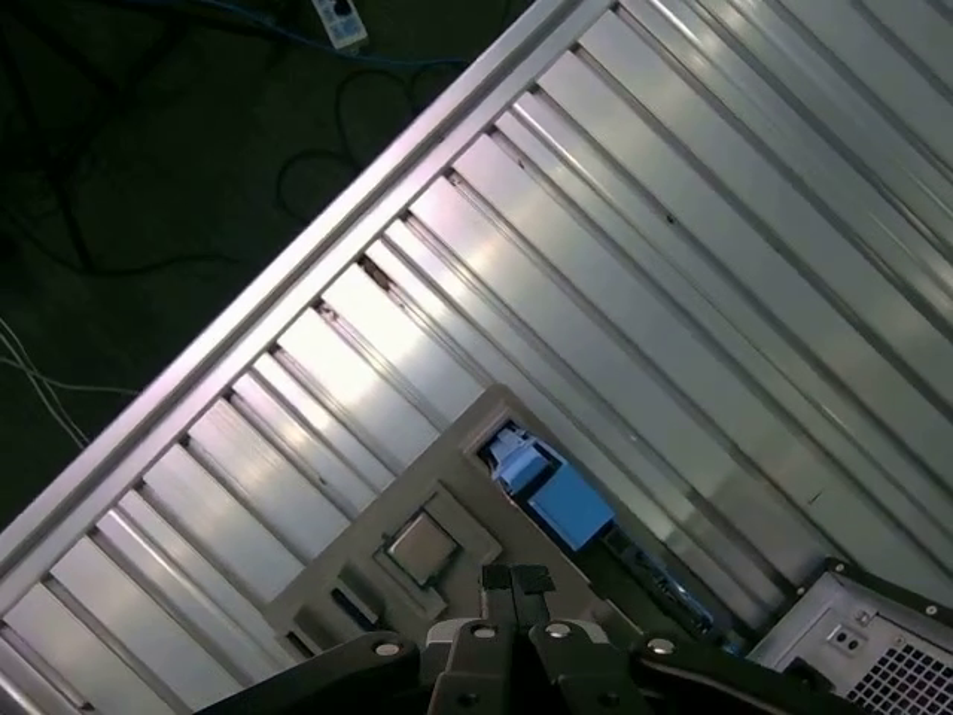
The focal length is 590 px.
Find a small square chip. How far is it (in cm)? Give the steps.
Location: (420, 545)
Edge pixels: (405, 571), (443, 529)
Span in pixels = √((443 - 405)² + (571 - 529)²) = 57 px
True span ≈ 3.3 cm
Depth = focal length · true span / span in pixels = 590 · 3.3 / 57 = 34.2 cm
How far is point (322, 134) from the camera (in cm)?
121.1
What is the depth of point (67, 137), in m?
1.184
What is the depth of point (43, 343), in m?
1.177
